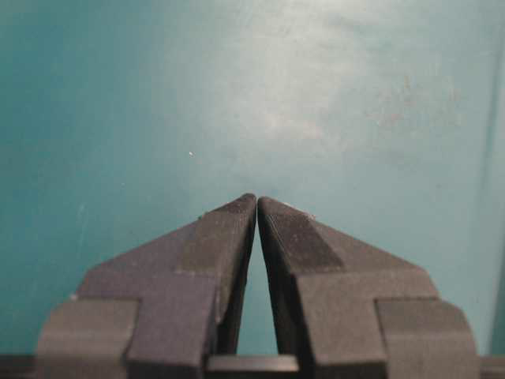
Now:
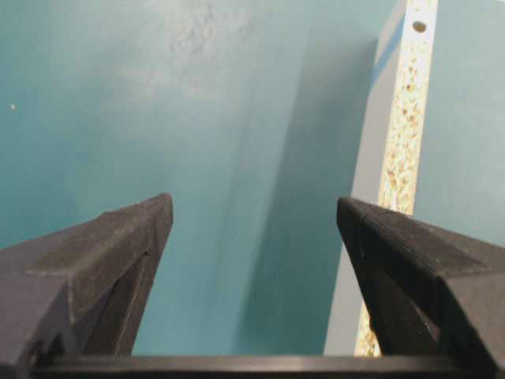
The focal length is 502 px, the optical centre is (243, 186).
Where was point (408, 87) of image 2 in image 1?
out of view
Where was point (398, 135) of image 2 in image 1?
out of view
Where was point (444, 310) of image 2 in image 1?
on the gripper
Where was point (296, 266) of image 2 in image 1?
out of view
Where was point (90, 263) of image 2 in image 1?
on the gripper
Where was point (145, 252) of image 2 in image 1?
on the gripper
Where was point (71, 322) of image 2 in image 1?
on the gripper
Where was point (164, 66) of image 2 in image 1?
[360, 137]
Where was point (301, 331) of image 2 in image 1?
out of view
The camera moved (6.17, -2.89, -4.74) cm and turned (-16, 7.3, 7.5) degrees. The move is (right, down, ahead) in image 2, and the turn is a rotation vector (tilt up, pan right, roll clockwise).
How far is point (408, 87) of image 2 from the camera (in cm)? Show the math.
Same point in image 1: out of view, so can't triangulate
Depth ≈ 23.2 cm
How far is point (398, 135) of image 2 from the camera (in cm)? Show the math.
Same point in image 1: out of view, so can't triangulate
Depth ≈ 22.2 cm
